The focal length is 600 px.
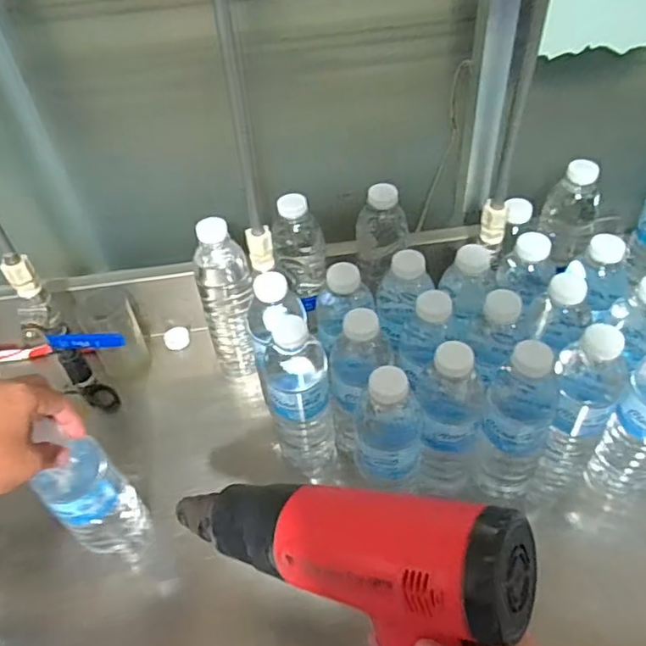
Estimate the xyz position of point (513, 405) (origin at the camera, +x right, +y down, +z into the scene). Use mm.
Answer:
(165, 72, 517)

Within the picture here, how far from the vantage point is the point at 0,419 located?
1.271ft

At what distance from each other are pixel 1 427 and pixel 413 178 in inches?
30.56

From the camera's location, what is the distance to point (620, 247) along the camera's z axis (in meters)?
0.56

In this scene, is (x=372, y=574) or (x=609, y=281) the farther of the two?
(x=609, y=281)

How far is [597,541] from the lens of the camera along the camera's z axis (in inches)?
23.27

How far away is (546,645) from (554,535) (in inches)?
4.06

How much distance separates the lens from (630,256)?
2.622ft

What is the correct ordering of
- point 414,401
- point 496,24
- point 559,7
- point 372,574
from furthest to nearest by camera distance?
1. point 559,7
2. point 496,24
3. point 414,401
4. point 372,574

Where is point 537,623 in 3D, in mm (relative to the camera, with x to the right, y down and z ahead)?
(197, 277, 550)

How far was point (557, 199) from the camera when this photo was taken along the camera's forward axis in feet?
2.21

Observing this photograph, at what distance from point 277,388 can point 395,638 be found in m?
0.26

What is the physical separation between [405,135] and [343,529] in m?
0.75

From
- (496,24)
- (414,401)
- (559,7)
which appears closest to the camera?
(414,401)

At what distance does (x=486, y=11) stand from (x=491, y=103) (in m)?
0.09

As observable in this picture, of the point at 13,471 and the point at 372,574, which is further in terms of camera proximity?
the point at 13,471

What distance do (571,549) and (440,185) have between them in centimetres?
45.9

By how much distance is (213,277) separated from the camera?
64.8cm

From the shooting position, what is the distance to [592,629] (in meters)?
0.55

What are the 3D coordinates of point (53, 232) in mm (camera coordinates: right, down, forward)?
(-353, -118, 782)

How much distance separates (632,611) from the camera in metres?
0.55

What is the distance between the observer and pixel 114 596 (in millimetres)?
575

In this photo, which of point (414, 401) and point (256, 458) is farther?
point (256, 458)
